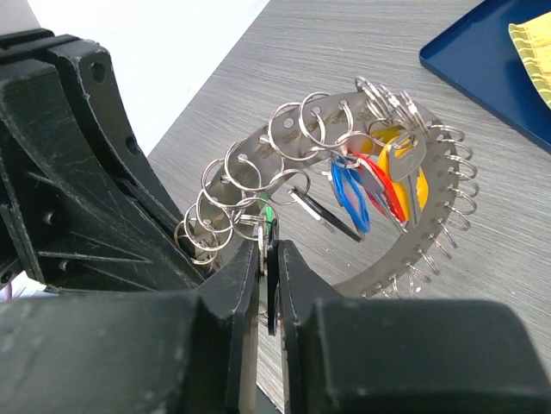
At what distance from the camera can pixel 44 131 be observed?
0.366ft

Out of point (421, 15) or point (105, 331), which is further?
point (421, 15)

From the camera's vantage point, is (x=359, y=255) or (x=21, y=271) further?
(x=359, y=255)

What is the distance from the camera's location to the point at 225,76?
696mm

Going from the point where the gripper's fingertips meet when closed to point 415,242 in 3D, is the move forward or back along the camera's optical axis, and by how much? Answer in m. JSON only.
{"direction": "forward", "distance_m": 0.021}

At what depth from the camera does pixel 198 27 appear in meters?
0.722

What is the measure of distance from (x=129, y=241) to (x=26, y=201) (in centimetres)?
4.0

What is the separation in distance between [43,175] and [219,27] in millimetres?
738

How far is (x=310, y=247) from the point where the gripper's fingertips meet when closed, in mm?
285

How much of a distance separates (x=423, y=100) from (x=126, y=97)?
56.5 cm

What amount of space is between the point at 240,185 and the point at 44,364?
0.108 metres

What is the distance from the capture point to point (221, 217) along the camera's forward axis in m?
0.144

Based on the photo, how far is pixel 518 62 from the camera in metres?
0.402

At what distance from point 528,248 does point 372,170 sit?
27.7 centimetres

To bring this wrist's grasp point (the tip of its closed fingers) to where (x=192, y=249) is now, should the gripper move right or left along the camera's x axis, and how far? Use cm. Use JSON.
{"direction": "left", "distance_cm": 3.6}

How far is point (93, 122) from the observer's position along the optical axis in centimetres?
13.2

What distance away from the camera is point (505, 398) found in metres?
0.029

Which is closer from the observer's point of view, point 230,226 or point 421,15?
point 230,226

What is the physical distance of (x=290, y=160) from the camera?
13.2 cm

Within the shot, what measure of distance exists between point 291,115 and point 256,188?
0.107 ft

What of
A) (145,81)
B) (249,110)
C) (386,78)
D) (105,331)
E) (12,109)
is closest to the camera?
(105,331)

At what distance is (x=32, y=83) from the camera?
0.347 feet

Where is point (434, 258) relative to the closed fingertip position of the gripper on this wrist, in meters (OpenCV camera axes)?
(0.169, 0.036, 0.204)

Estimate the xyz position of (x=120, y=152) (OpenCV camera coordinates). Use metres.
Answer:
(-0.067, -0.023, 0.143)

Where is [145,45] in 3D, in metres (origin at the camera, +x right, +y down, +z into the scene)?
(-0.263, -0.323, 0.671)

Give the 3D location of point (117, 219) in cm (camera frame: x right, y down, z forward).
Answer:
(-6.3, 0.5, 13.3)

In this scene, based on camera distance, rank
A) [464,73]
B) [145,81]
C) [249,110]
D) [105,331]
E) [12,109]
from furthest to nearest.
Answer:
[145,81] > [249,110] > [464,73] > [12,109] > [105,331]
